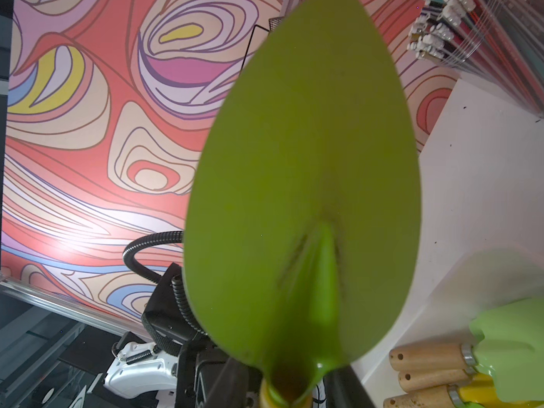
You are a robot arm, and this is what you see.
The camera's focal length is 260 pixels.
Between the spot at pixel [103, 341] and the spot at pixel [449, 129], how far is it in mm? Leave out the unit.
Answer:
1021
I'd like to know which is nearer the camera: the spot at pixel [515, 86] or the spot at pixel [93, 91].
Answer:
spot at pixel [515, 86]
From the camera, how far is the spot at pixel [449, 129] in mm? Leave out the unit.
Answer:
475
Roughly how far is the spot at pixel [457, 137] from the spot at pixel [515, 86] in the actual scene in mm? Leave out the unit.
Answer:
177
